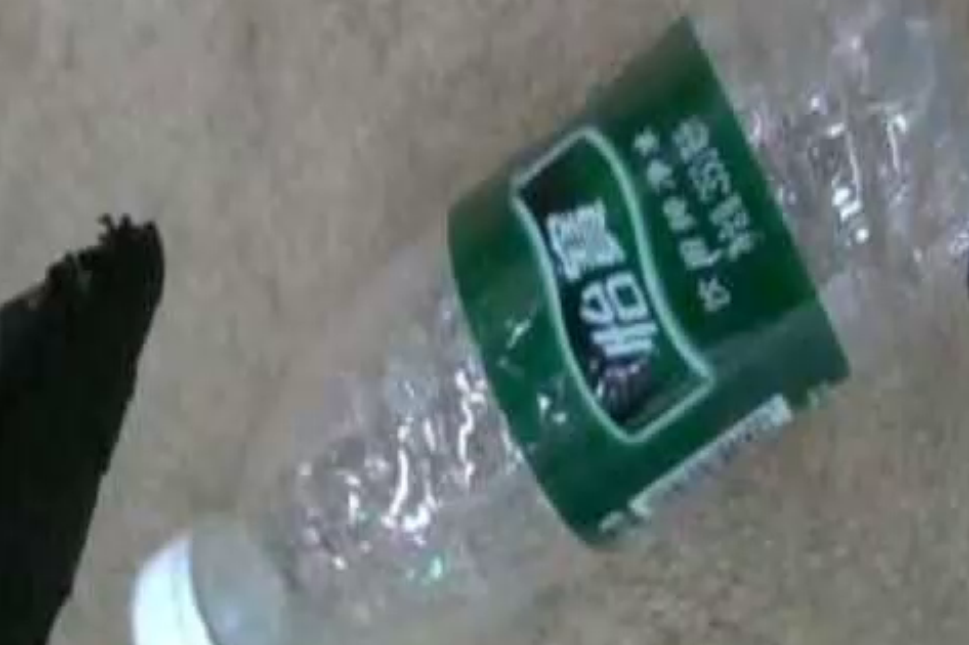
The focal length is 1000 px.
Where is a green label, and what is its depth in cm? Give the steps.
Location: (648, 320)
Endpoints: (486, 359), (779, 213)
Size in the image = sqrt((779 - 486)^2 + (359 - 213)^2) = 327 px
Physical size ≈ 5.5 cm
Depth = focal length * physical size / size in the image = 1000 * 5.5 / 327 = 16.8 cm
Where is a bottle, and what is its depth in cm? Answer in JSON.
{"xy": [715, 248], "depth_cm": 17.1}
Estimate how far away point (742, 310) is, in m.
0.17
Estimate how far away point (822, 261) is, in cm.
17.4
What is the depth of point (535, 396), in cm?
17.8
